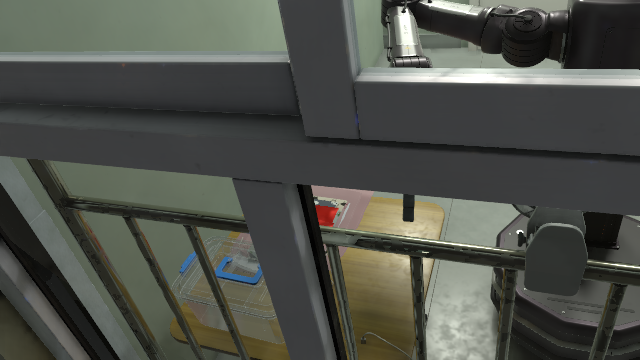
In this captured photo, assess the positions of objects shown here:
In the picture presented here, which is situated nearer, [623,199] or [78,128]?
[623,199]

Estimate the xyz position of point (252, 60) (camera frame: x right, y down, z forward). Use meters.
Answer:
(-0.067, -0.119, 0.503)

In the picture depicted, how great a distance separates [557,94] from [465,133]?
0.077 m

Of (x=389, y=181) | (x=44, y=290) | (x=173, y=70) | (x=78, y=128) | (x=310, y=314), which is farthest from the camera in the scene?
(x=44, y=290)

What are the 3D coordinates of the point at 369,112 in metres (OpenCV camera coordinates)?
(0.044, -0.059, 0.447)

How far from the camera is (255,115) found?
544 mm

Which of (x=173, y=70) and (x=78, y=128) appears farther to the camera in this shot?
(x=78, y=128)

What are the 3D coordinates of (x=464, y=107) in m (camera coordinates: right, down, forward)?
(0.118, -0.059, 0.414)

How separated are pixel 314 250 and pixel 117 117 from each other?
283mm

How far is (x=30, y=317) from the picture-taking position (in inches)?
39.23

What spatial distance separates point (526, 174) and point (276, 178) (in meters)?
0.242

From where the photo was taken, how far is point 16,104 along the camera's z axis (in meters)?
0.668

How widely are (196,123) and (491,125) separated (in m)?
0.306

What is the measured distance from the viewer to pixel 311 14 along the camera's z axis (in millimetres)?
407

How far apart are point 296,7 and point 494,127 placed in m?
0.188

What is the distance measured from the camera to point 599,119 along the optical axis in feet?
1.259

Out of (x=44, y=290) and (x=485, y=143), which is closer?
(x=485, y=143)

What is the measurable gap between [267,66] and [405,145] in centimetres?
15.6

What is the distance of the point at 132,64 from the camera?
0.552 meters

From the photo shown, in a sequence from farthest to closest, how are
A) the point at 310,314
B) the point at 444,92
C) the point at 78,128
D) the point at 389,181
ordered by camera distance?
the point at 310,314 > the point at 78,128 > the point at 389,181 > the point at 444,92

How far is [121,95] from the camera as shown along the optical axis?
587 mm

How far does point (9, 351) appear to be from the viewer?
3.254 feet

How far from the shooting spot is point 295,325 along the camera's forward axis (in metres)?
0.697
